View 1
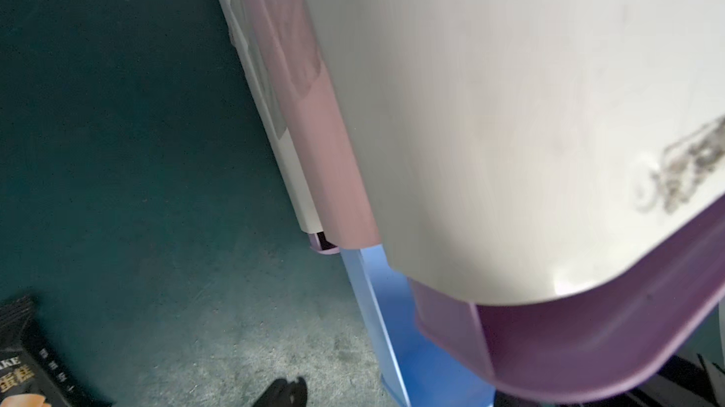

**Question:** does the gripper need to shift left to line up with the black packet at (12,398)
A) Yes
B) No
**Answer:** A)

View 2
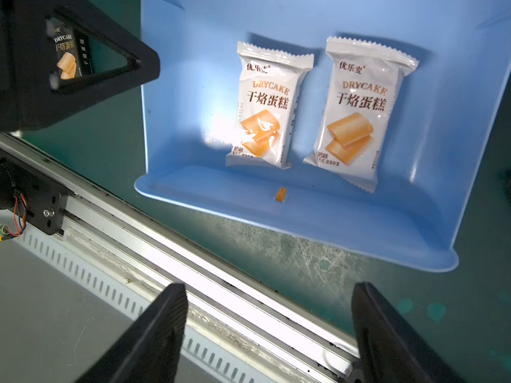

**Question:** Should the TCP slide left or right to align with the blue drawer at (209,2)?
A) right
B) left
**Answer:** B)

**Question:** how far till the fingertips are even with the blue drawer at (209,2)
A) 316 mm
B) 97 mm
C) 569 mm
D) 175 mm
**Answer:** D)

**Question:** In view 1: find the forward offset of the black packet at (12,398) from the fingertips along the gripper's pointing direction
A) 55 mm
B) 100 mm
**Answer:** A)

